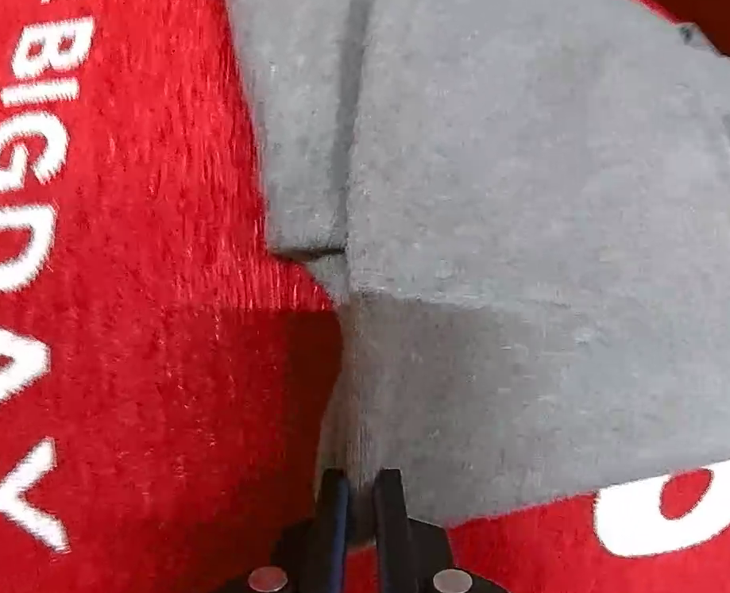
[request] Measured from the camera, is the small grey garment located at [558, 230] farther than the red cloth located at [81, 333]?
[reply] Yes.
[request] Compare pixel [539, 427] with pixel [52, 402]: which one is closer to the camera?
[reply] Pixel [52, 402].
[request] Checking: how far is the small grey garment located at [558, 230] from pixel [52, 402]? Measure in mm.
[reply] 175 millimetres.
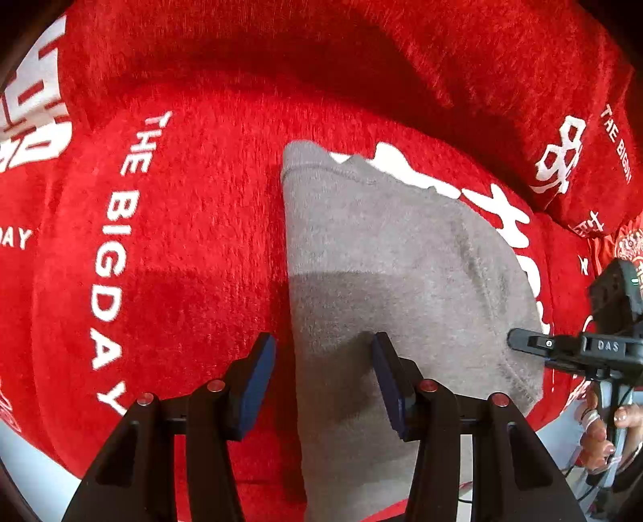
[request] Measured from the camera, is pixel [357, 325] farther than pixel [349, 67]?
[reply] No.
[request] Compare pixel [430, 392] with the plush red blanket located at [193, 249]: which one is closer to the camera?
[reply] Pixel [430, 392].
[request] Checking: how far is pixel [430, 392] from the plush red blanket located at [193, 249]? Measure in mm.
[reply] 170 millimetres.
